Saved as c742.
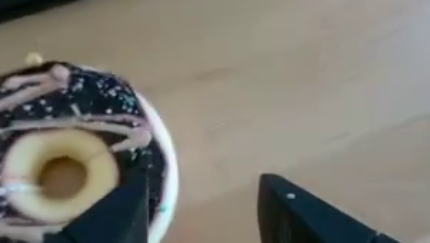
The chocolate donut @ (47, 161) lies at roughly fifteen centimetres from the camera.
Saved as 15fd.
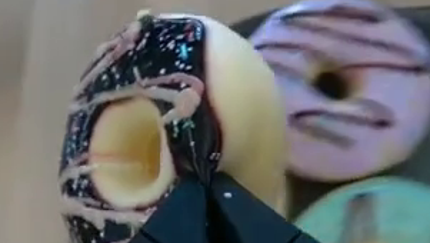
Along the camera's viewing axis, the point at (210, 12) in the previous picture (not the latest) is twenty centimetres out.
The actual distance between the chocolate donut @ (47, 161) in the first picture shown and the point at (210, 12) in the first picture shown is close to ten centimetres.
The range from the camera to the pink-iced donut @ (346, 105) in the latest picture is nineteen centimetres.
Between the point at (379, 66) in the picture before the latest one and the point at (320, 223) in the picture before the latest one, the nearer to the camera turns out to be the point at (320, 223) in the picture before the latest one.
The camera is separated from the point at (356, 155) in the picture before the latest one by twenty centimetres.
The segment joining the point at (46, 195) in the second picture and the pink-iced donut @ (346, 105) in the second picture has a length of eighteen centimetres.
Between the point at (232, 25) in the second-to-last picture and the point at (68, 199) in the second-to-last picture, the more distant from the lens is the point at (232, 25) in the second-to-last picture.
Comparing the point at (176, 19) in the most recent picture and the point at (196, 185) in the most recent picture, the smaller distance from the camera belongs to the point at (196, 185) in the most recent picture.
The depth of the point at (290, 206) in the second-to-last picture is nine centimetres.
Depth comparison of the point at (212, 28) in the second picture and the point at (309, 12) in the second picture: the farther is the point at (309, 12) in the second picture.
